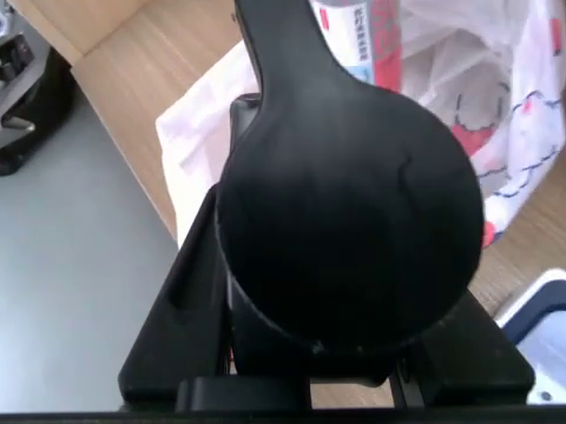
Input: What's the distance from my viewpoint to the surface at (x=40, y=97)?
Output: 141 centimeters.
Input: What's the distance from my viewpoint to the surface at (x=66, y=234)?
Output: 136 centimeters.
Input: What's the distance from my viewpoint to the surface at (x=87, y=187)?
Output: 144 centimeters.
Input: What's the distance from my viewpoint to the surface at (x=123, y=299)?
Output: 121 centimeters.
Input: What's the distance from my viewpoint to the surface at (x=434, y=28)?
Output: 33 centimeters.
Input: What's the distance from my viewpoint to the surface at (x=135, y=150)?
Output: 44 centimeters.
Input: Quick one: depth of the surface at (x=183, y=38)?
Output: 51 centimeters.
